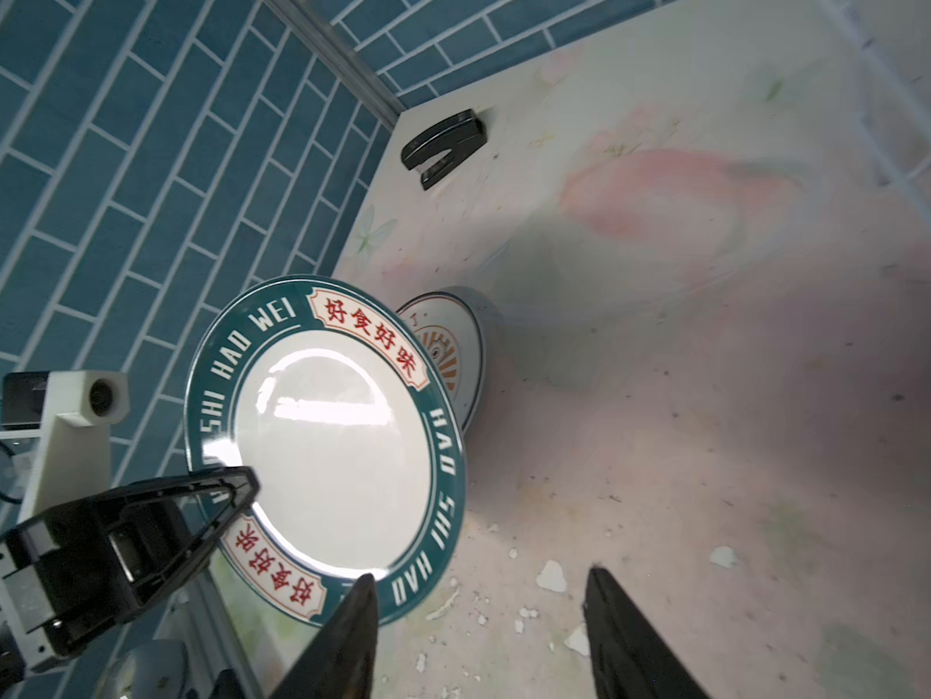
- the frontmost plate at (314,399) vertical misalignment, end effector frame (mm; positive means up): -25
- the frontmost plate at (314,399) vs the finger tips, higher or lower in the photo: higher
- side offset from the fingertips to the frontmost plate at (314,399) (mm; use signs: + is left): 87
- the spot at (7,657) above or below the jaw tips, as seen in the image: below
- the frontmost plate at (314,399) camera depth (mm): 215
